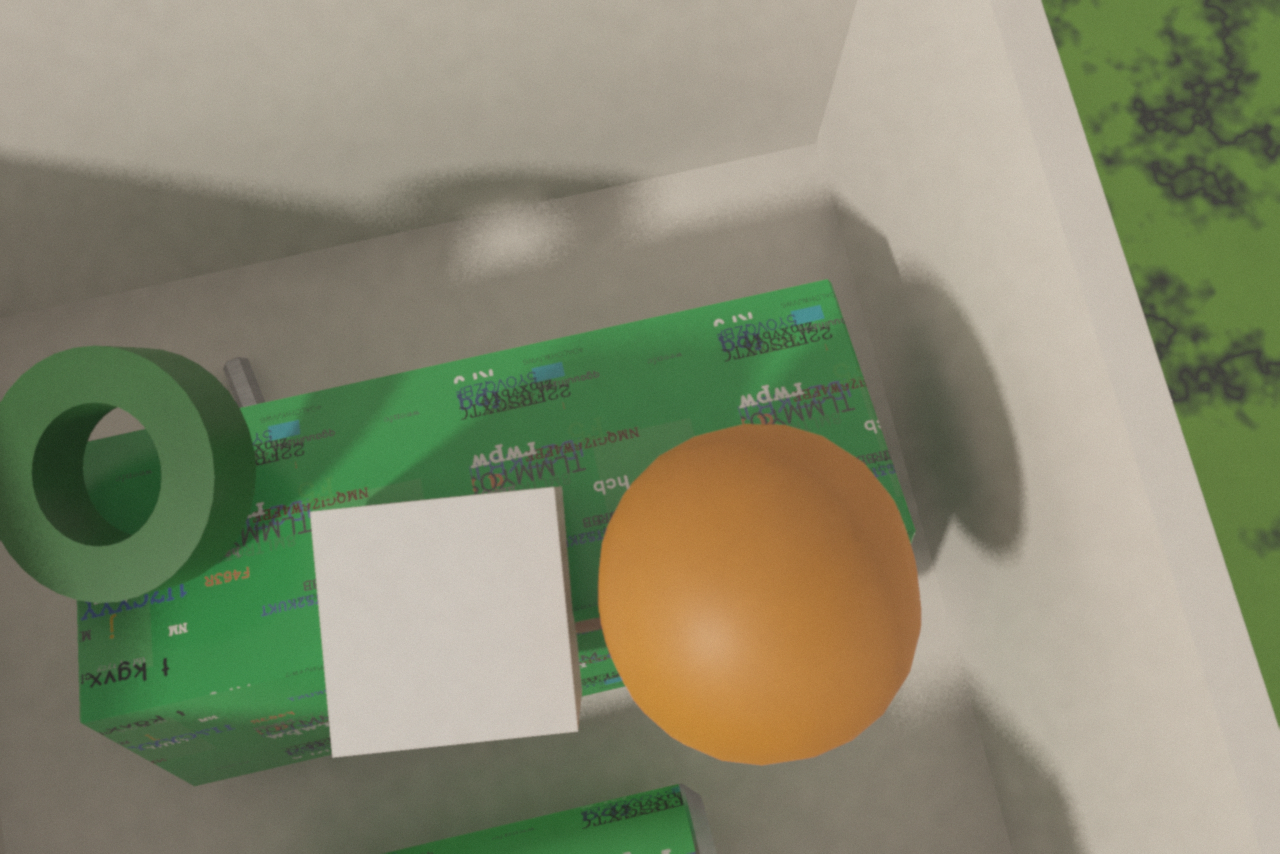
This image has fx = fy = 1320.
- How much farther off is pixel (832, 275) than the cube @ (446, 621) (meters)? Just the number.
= 0.148
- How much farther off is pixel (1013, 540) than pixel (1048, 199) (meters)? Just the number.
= 0.067
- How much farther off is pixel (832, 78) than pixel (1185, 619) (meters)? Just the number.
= 0.157
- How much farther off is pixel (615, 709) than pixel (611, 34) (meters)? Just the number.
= 0.056
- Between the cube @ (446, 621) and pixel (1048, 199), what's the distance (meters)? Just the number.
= 0.143
